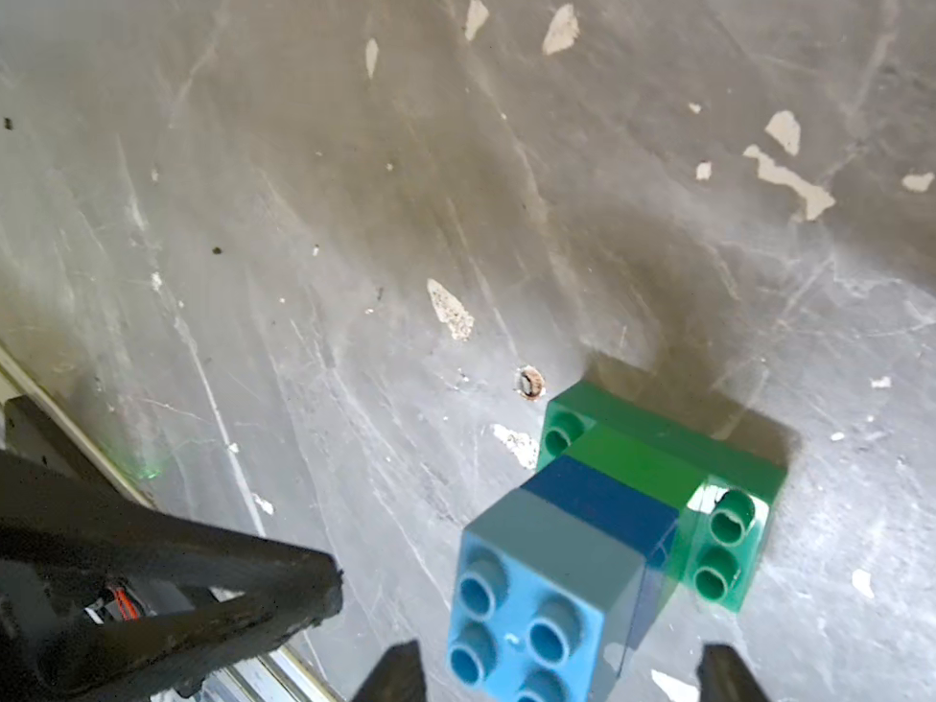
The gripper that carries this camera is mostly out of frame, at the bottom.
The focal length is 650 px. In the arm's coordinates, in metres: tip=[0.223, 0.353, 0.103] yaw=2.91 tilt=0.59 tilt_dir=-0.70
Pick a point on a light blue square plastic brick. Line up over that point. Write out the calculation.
Light blue square plastic brick: pixel (549, 578)
Spot straight below the gripper: (641, 566)
Error right in the image ≈ -0.013 m
Error up in the image ≈ 0.001 m
Image right, in the arm's axes = (cos(yaw), sin(yaw)) = (cos(2.91), sin(2.91)) = (-0.973, 0.230)
Image up, in the arm's axes = (-sin(yaw), cos(yaw)) = (-0.230, -0.973)
Move = error right × image right + error up × image up = -0.013 × (-0.973, 0.230) + 0.001 × (-0.230, -0.973) = (0.012, -0.004) m
New position = tip + move = (0.223, 0.353) + (0.012, -0.004) = (0.235, 0.349) m
Distance to move = √(0.012² + (-0.004)²) = 0.013 m
Already lined up (within 0.02 m)? 0.013 < 0.02, so yes
